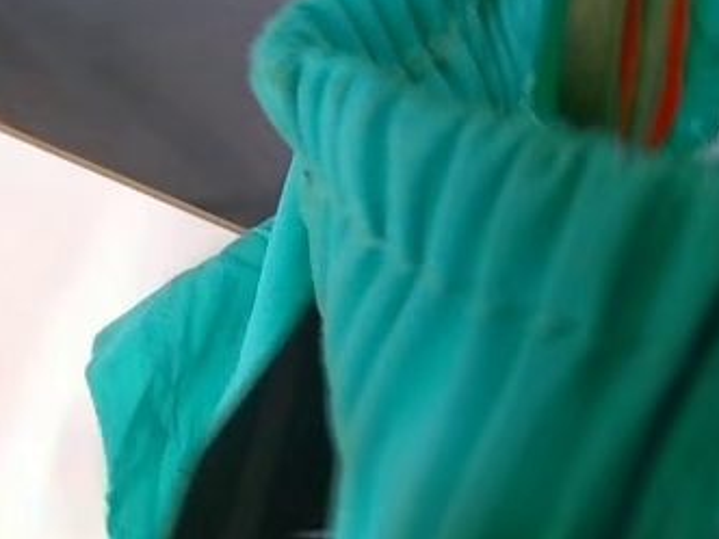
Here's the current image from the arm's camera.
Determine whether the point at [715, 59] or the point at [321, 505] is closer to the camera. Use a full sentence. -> From the camera's viewpoint, the closer of the point at [715, 59] and the point at [321, 505] is the point at [321, 505].
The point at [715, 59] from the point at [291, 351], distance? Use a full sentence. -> The distance separating the point at [715, 59] and the point at [291, 351] is roughly 69 millimeters.
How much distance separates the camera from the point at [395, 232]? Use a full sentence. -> The distance from the camera to the point at [395, 232] is 60 millimeters.
